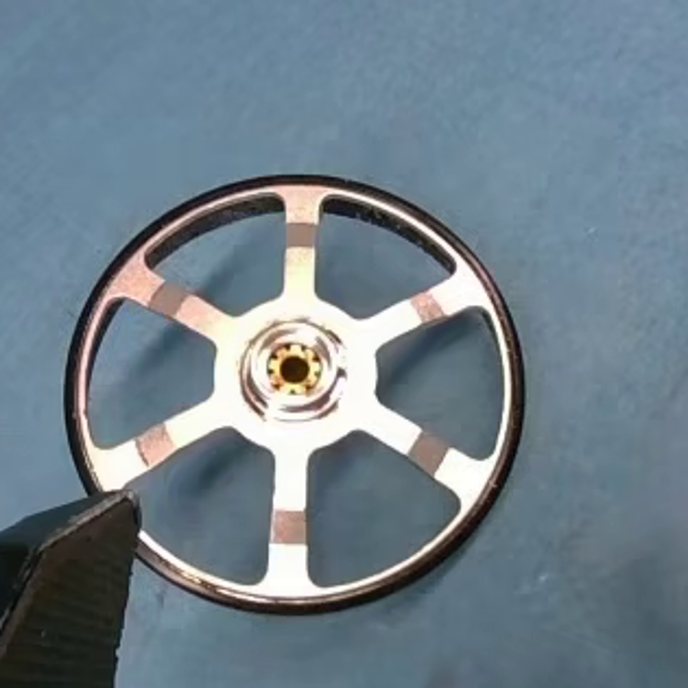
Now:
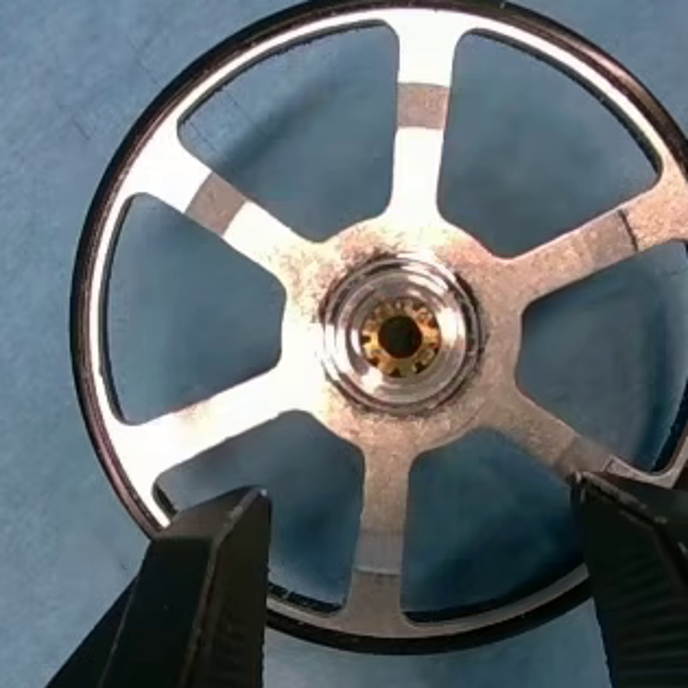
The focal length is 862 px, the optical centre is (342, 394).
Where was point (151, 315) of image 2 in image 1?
[134, 425]
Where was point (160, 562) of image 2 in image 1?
on the gripper
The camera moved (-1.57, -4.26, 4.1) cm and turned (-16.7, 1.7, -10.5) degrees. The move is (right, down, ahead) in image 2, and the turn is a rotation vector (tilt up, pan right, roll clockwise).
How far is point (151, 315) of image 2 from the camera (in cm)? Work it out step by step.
In image 1: (134, 425)
Lens distortion: small
Without the rotation = (134, 425) rotated by (16.7, -1.7, 10.5) degrees = (119, 126)
Disparity in y = 126 − 315 = -189 px
Pixels from centre = 126 − 394 = -268 px
Depth = (focal length × move down − pixels from centre × move ahead) ÷ disparity = (862 × (-4.26) − (-268) × 4.1) ÷ (-189) = (-3672.12 − (-1098.8)) ÷ (-189) = -2573.32 ÷ (-189) = 13.6 cm
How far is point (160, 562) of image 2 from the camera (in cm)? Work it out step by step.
In image 1: it moves with the camera, so can't triangulate
Depth by eye ≈ 8.2 cm
